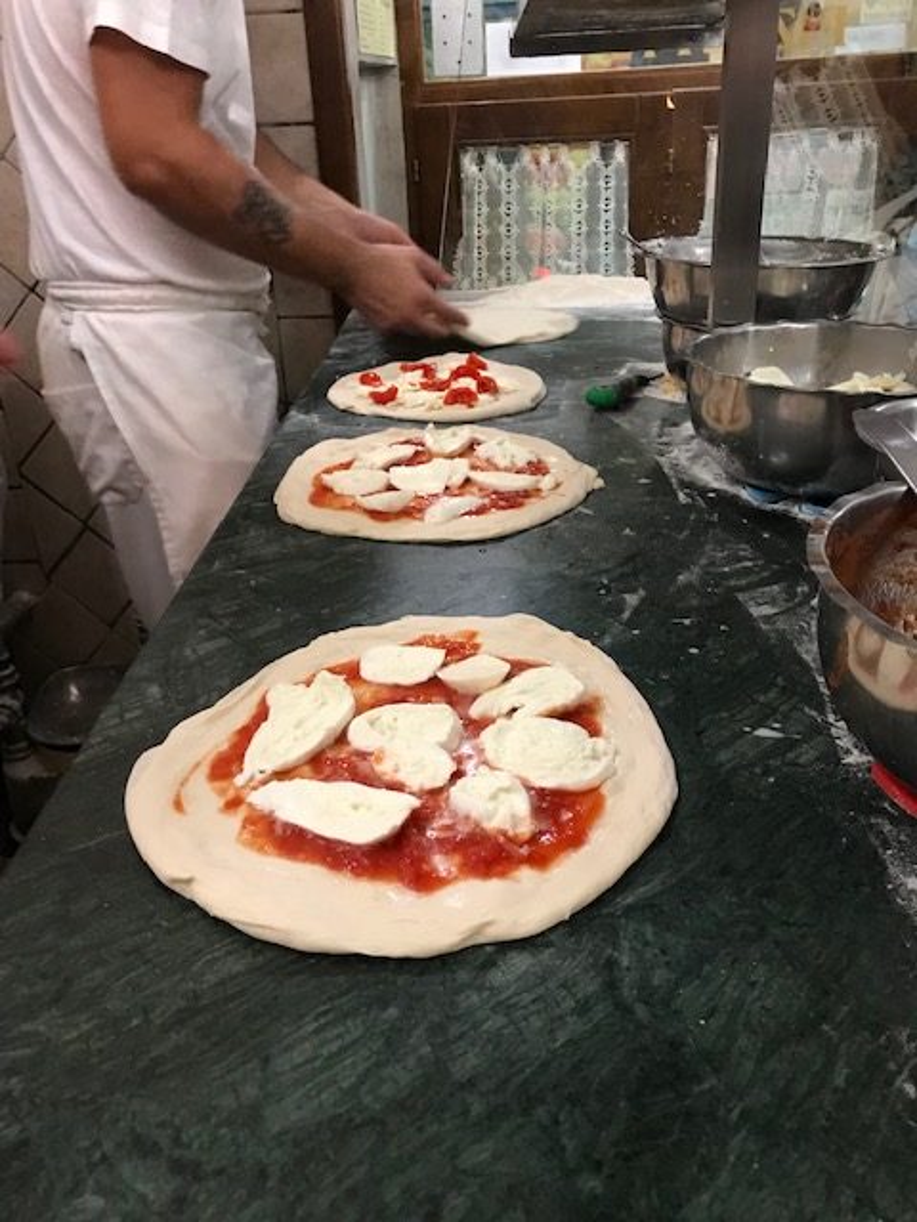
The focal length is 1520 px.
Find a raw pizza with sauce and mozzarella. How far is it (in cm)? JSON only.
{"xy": [409, 787], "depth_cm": 95.9}
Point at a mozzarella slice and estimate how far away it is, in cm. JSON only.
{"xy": [337, 808], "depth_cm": 93.6}
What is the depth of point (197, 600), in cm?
123.2
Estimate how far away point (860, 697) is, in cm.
90.0
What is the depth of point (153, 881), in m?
0.912
